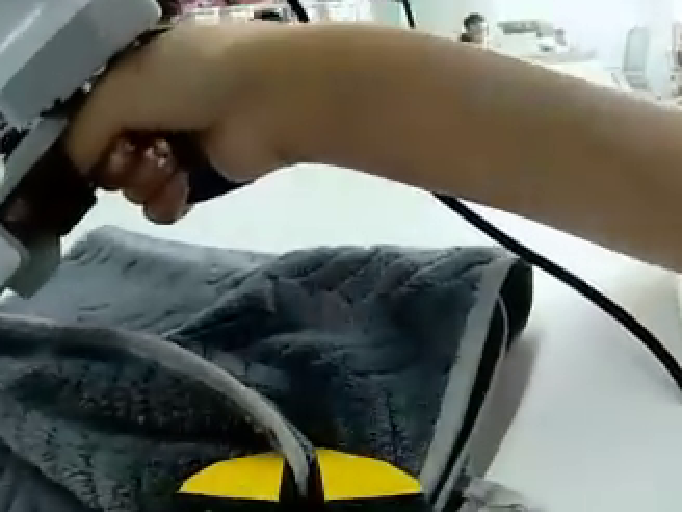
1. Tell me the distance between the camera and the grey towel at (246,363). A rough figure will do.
15 centimetres.
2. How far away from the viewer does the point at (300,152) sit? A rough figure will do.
13 centimetres.
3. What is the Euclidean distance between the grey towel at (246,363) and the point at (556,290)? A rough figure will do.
15 centimetres.
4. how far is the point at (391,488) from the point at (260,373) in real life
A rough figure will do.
7 centimetres.
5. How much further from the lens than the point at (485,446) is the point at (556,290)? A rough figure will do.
7 centimetres.
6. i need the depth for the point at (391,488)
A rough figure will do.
9 centimetres.
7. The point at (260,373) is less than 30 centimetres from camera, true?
Yes.
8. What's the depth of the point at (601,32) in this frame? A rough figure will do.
403 centimetres.
